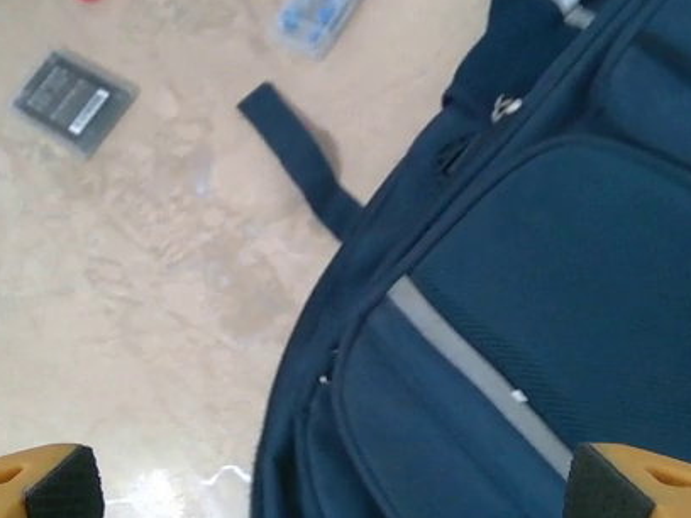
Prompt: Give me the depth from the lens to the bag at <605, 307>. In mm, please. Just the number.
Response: 233

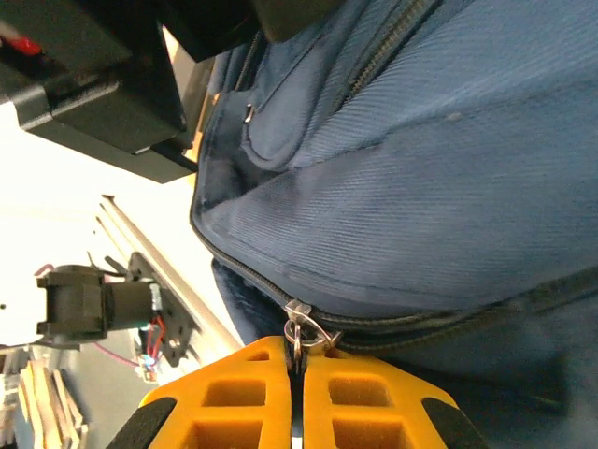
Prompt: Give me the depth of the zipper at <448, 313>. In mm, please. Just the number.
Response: 68

